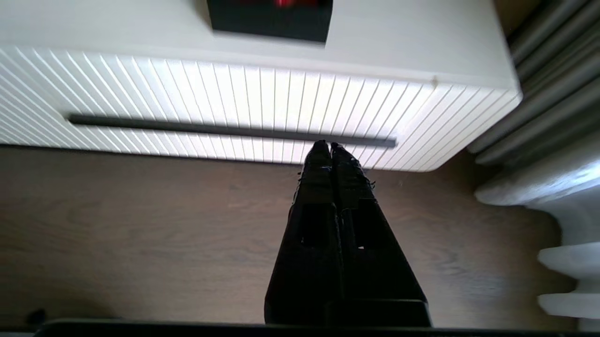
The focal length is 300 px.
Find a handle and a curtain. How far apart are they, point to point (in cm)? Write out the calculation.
Handle: at (230, 130), depth ≈ 53.4 cm
Curtain: at (553, 154), depth ≈ 67.9 cm
Offset across the image ≈ 69.9 cm
Depth offset = 67.9 - 53.4 = 14.5 cm
Straight-line distance = sqrt(offset across the image^2 + depth offset^2) = sqrt(69.9^2 + 14.5^2) = 71.4 cm
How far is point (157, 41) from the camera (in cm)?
40.5
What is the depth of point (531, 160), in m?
0.749
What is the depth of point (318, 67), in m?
0.409
